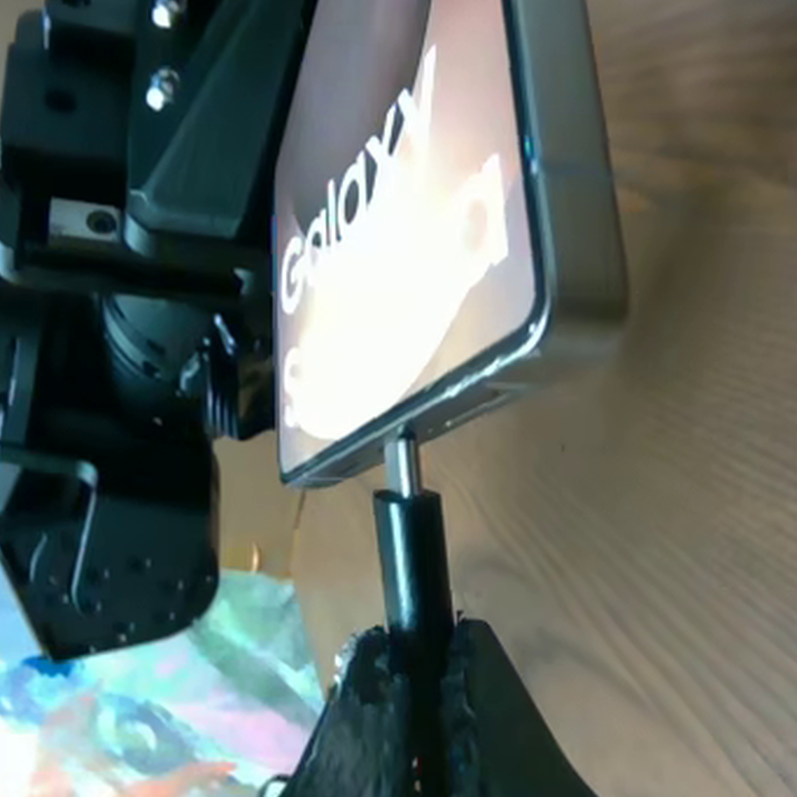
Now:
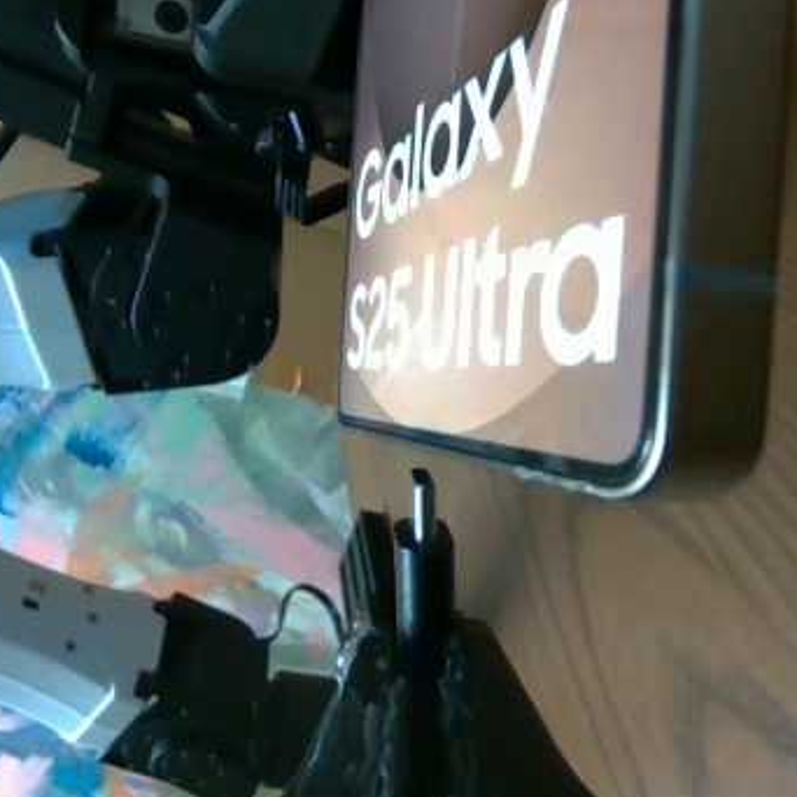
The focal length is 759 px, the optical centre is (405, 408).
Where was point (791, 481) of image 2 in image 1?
[696, 620]
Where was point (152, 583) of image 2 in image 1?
out of view
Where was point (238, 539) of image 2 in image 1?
[210, 732]
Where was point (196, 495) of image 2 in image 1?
[162, 691]
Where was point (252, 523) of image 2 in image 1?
[223, 713]
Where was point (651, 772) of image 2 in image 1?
out of view
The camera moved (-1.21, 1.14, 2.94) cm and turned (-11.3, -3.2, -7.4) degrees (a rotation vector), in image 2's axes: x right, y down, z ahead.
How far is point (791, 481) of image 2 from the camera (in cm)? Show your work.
Match in image 1: (696, 620)
Lens distortion: small
Corrected for the turn = (696, 620) rotated by (11.3, 3.2, 7.4) degrees = (713, 506)
Disparity in x = 713 - 791 = -78 px
Pixels from centre = 713 - 405 = 308 px
Depth = (focal length * move right - pixels from centre * move ahead) / disparity = (759 * (-1.21) - 308 * 2.94) / (-78) = (-918.39 - 905.52) / (-78) = -1823.91 / (-78) = 23.4 cm
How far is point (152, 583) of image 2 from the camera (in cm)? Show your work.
Match in image 1: out of view, so can't triangulate
Depth ~ 105.4 cm
